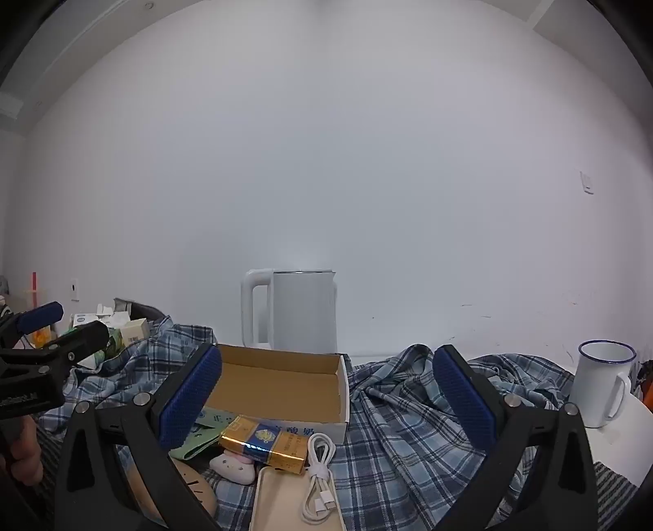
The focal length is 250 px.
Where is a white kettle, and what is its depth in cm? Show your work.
Position in the image: (300, 297)
Endpoints: (241, 311), (335, 311)
Span in pixels = 335 - 241 = 94 px
Real span ≈ 18.4 cm
Distance = focal length * real span / span in pixels = 250 * 18.4 / 94 = 48.9 cm
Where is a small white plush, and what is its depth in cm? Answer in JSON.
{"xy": [234, 467], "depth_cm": 17.5}
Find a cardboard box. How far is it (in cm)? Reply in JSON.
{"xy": [293, 391], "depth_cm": 36.4}
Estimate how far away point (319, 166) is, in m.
0.57
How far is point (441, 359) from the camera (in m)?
0.10
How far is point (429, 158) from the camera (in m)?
0.56
